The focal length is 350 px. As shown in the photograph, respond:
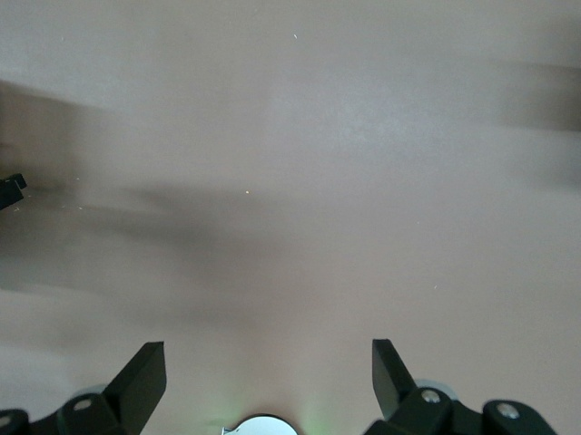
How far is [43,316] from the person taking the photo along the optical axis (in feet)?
2.296

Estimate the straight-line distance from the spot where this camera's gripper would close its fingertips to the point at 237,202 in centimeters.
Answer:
49.0

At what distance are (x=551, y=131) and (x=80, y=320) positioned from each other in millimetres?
940

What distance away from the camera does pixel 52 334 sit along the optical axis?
0.708 m

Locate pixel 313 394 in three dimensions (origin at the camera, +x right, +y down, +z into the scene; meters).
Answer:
(0.042, 0.357, 0.708)

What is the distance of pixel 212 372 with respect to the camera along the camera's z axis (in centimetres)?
70.8

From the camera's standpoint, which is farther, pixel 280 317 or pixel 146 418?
pixel 280 317

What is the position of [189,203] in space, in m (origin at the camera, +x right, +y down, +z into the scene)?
(-0.189, -0.028, 0.641)

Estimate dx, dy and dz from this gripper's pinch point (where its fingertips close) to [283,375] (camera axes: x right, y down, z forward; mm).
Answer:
(-8, 255, 539)

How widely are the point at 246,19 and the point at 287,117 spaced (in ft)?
0.563

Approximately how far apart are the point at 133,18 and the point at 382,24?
0.414 m

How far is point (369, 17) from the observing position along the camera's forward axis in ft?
1.866

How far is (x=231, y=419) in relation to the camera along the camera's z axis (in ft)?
2.390

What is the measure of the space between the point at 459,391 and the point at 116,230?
2.423 feet

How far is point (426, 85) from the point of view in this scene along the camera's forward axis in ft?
1.919

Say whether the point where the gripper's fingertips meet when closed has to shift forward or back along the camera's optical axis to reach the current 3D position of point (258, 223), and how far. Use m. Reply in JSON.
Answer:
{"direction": "forward", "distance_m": 0.479}

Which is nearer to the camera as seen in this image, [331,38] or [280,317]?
[331,38]

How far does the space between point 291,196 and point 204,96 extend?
0.229 meters

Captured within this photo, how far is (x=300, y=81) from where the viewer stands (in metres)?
0.592

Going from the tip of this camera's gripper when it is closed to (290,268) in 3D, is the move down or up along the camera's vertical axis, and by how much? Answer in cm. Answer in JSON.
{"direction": "down", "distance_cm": 3.3}

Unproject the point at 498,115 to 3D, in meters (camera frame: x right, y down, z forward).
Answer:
(0.348, -0.175, 0.589)

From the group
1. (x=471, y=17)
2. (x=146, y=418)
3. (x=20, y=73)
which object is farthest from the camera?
(x=20, y=73)

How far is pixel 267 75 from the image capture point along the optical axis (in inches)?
23.33

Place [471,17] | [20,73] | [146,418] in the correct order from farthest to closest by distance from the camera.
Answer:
[20,73] → [471,17] → [146,418]

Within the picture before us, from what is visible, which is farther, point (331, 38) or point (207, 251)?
point (207, 251)

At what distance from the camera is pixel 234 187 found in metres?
0.632

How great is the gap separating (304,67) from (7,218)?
622 mm
